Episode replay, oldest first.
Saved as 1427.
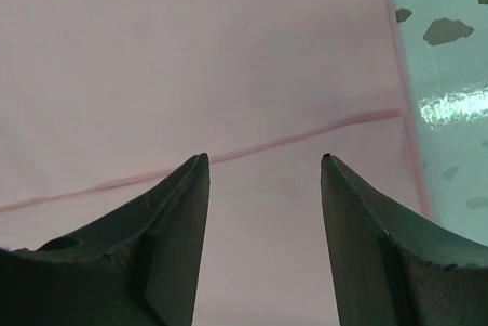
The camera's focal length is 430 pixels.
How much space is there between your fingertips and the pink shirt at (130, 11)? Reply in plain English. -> Straight-line range from the fingertips to the pink shirt at (130, 11): 130 mm.
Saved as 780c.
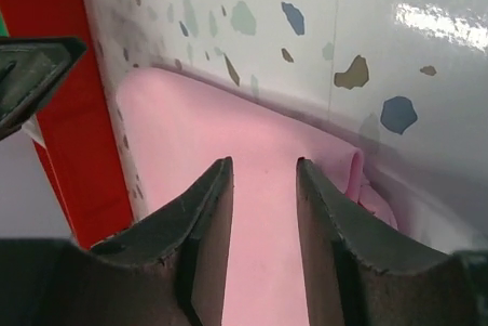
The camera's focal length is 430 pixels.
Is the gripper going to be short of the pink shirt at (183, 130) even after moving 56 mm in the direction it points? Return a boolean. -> true
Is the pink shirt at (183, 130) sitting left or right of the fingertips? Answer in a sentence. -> Measured against the claw, the pink shirt at (183, 130) lies left.
